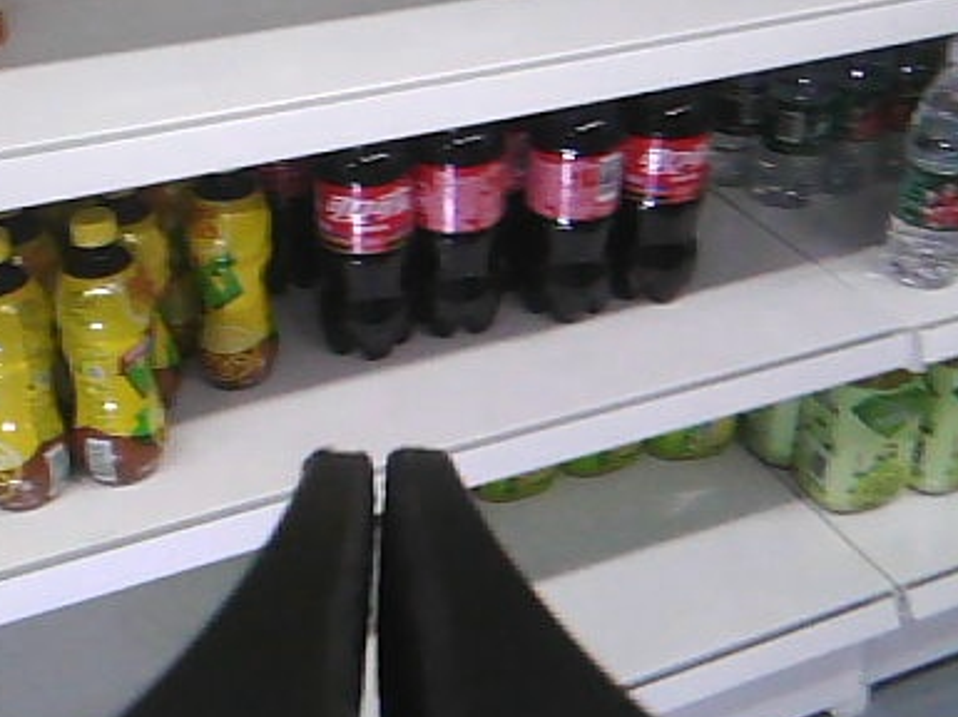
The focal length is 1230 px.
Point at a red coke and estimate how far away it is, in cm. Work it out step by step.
Pixel: (665, 123)
Opposite edges: (622, 190), (702, 198)
Size in the image = √((702 - 622)² + (198 - 190)²) = 80 px
Real size ≈ 6.8 cm
Depth = focal length · real size / size in the image = 1230 · 6.8 / 80 = 104.5 cm
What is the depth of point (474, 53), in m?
0.811
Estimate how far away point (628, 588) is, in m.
1.130
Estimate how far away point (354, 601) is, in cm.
8.8
